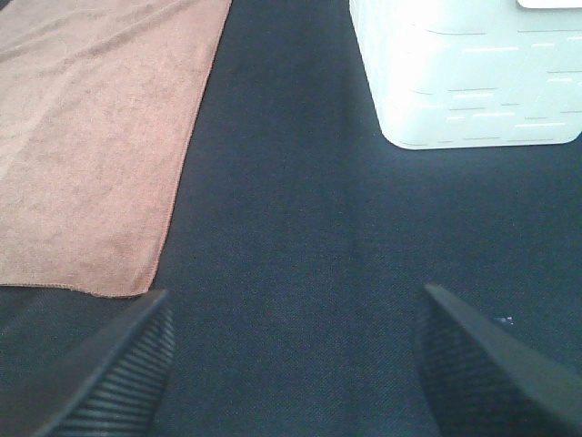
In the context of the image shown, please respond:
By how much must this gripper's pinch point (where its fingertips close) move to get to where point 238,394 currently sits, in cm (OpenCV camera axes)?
(-3.7, 10.5, 20.5)

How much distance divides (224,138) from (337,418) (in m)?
0.296

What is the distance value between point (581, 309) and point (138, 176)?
407 mm

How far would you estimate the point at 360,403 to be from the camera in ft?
1.055

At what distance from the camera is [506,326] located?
35.5 cm

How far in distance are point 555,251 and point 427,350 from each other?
1.132ft

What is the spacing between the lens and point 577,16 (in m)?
0.350

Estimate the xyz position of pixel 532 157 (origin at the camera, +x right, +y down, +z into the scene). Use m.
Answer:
(0.246, -0.047, 0.468)

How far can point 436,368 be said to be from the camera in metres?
0.106

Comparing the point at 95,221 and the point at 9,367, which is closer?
the point at 9,367

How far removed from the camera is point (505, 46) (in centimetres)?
37.0

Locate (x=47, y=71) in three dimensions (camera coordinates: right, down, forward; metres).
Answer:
(-0.296, -0.159, 0.558)

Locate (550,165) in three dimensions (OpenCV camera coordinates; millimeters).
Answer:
(260, -38, 460)

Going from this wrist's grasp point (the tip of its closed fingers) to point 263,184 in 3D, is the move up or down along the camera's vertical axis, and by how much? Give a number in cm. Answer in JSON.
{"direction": "up", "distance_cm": 4.9}

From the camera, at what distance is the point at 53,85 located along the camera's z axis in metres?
0.543

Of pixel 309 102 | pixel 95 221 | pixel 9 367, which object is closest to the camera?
pixel 9 367

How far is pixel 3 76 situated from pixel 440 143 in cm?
51.3

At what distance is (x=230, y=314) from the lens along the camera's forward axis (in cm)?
36.3

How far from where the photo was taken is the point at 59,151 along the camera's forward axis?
1.558ft

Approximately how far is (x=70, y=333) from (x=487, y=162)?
0.409 meters

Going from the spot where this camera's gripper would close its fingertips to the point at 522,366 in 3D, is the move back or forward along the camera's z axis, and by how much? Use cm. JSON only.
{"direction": "back", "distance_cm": 4.1}

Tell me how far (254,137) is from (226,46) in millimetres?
175

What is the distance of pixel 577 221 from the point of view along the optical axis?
416mm

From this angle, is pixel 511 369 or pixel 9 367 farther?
pixel 9 367

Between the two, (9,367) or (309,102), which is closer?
(9,367)

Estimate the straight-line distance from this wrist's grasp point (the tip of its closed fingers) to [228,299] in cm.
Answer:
26.1

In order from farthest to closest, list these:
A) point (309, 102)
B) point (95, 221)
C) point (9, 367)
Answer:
1. point (309, 102)
2. point (95, 221)
3. point (9, 367)
